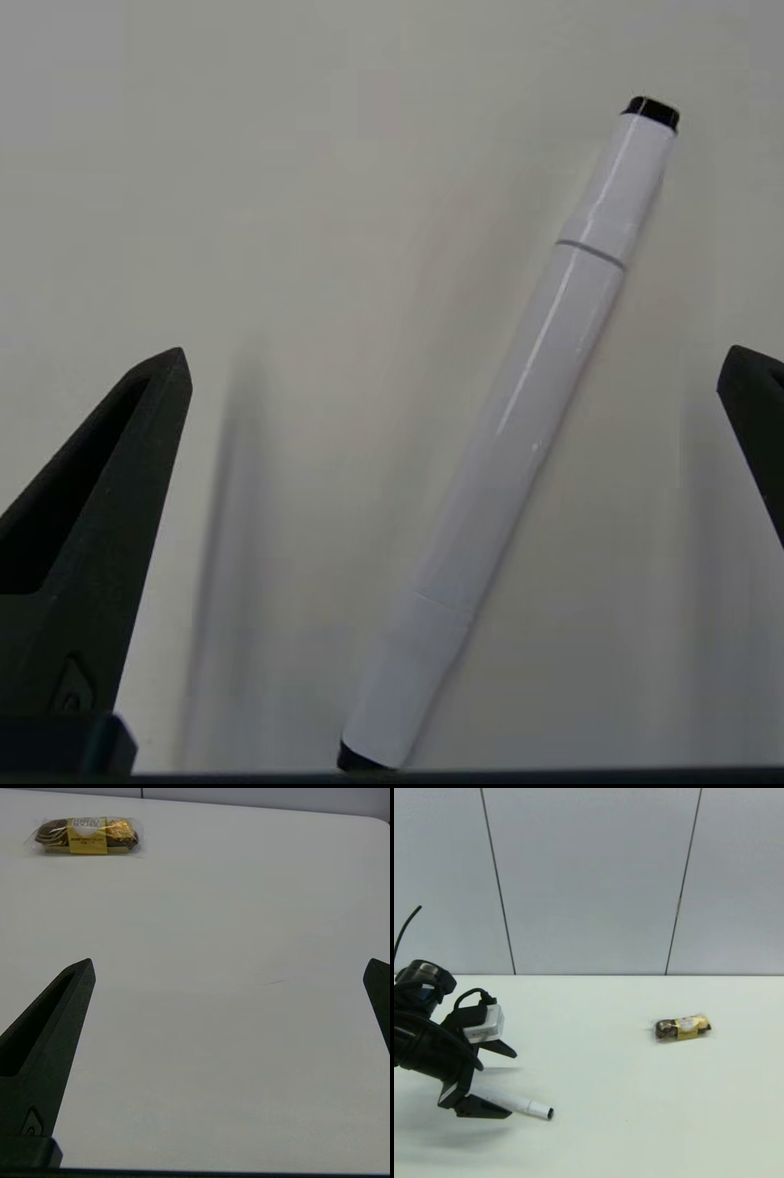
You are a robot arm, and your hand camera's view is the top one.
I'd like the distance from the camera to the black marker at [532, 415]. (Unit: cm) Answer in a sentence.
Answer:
The black marker at [532, 415] has a depth from the camera of 14.6 centimeters.
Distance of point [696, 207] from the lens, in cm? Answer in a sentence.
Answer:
The camera is separated from point [696, 207] by 15.9 centimeters.
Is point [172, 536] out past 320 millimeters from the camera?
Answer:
No.
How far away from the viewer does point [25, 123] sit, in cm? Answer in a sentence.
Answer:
Measured from the camera, point [25, 123] is 17.0 centimeters away.
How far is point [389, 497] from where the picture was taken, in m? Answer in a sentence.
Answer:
Along the camera's viewing axis, point [389, 497] is 0.158 meters out.
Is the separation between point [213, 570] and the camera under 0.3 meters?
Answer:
Yes.
